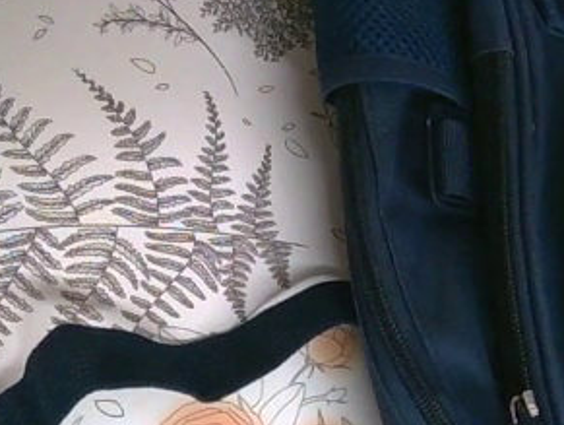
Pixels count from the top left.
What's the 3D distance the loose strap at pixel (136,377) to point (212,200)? 0.070m.
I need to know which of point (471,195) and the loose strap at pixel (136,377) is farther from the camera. Point (471,195).
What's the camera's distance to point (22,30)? 0.236m.
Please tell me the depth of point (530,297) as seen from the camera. 0.216m.
